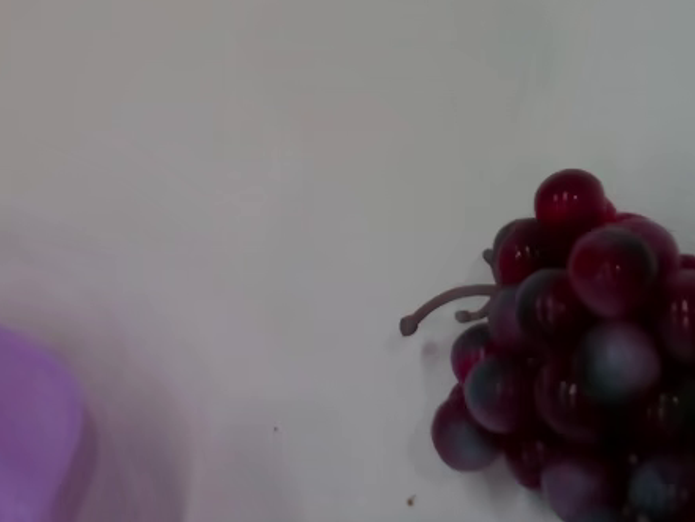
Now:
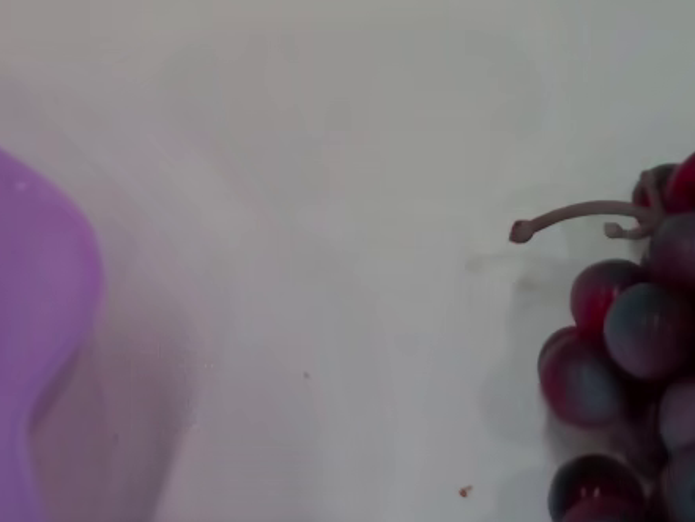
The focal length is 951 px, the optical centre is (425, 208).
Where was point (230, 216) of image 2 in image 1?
[193, 304]
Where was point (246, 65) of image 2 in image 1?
[186, 164]
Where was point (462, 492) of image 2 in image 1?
[409, 501]
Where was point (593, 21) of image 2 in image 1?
[470, 58]
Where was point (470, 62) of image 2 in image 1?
[371, 120]
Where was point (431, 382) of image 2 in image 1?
[373, 415]
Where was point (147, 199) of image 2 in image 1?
[124, 303]
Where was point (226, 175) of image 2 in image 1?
[184, 268]
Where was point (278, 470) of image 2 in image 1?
[263, 513]
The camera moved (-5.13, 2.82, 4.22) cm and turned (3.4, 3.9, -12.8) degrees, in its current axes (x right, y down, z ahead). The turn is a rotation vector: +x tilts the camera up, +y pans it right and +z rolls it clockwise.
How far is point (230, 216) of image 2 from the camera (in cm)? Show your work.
Match in image 1: (193, 304)
Lens distortion: small
With the camera's turn undone = (193, 304) rotated by (-3.4, -3.9, 12.8) degrees = (100, 301)
Shift in x = 100 − 230 = -130 px
Pixels from centre = 100 − 425 = -325 px
Depth = (focal length × move right − pixels from centre × move ahead) / shift = (951 × (-5.13) − (-325) × 4.22) / (-130) = (-4878.63 − (-1371.5)) / (-130) = -3507.13 / (-130) = 27.0 cm
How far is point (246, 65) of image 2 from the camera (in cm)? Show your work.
Match in image 1: (186, 164)
Lens distortion: small
With the camera's turn undone = (186, 164) rotated by (-3.4, -3.9, 12.8) degrees = (127, 160)
Shift in x = 127 − 246 = -119 px
Pixels from centre = 127 − 425 = -298 px
Depth = (focal length × move right − pixels from centre × move ahead) / shift = (951 × (-5.13) − (-298) × 4.22) / (-119) = (-4878.63 − (-1257.56)) / (-119) = -3621.07 / (-119) = 30.4 cm
